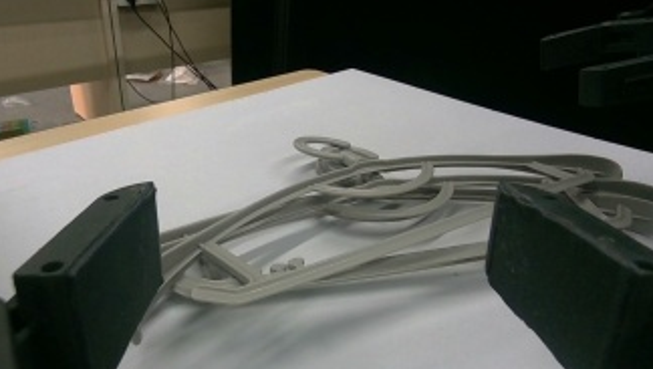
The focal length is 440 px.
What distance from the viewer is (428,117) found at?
586mm

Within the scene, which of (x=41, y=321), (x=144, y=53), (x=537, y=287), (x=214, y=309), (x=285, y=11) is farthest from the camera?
(x=144, y=53)

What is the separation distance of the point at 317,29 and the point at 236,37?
1.201ft

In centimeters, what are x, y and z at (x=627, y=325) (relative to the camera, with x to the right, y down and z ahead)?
(4.5, 2.1, 6.9)

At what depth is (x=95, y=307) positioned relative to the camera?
68 millimetres

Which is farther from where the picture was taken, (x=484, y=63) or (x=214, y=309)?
(x=484, y=63)

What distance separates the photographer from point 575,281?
3.06 inches

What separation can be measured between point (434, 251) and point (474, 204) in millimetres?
99

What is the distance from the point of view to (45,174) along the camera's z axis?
0.38m

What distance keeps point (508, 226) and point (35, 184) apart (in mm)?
396

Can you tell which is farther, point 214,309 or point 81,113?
point 81,113

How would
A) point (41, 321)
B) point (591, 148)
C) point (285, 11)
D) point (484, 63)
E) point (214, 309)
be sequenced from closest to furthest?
point (41, 321) < point (214, 309) < point (591, 148) < point (484, 63) < point (285, 11)

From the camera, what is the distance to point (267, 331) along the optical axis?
25.5cm

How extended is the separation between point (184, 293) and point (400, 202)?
0.615ft

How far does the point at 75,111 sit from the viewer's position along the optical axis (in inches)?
81.78

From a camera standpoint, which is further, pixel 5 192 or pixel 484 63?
pixel 484 63

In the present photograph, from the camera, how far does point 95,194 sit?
35.7 centimetres

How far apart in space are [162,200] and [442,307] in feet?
0.77

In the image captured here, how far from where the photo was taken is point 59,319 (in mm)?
63

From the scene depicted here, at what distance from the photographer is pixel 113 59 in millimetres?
1618

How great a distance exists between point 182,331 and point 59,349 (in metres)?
0.20

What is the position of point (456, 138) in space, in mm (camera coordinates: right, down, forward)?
(154, -56, 534)

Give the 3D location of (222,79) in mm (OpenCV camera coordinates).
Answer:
(-497, -502, 2050)
